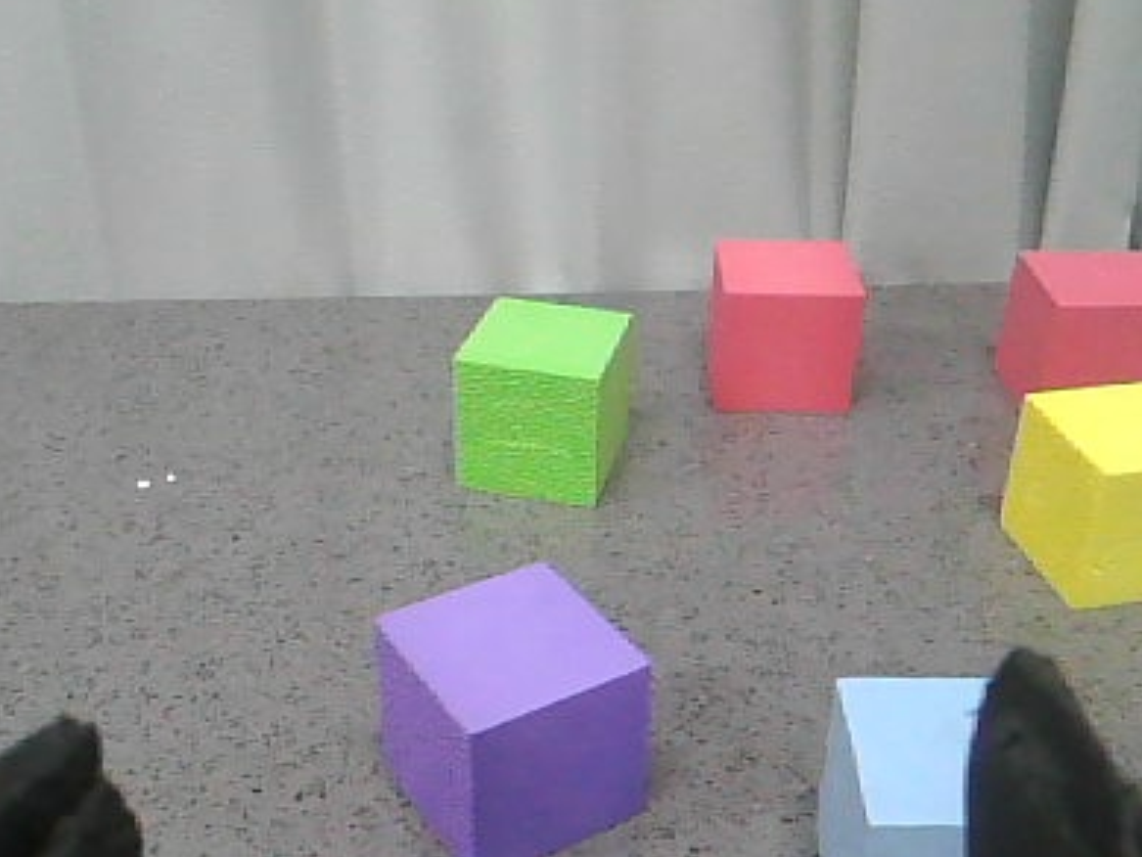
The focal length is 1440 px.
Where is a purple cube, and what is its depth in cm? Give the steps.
Position in the image: (512, 685)
Opposite edges: (463, 589), (577, 840)
Size in pixels = √((577 - 463)² + (840 - 589)²) = 276 px
Physical size ≈ 8.2 cm
Depth = focal length · physical size / size in pixels = 1440 · 8.2 / 276 = 42.8 cm
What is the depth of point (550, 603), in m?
0.432
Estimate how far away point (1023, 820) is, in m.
0.102
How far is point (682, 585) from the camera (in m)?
0.543
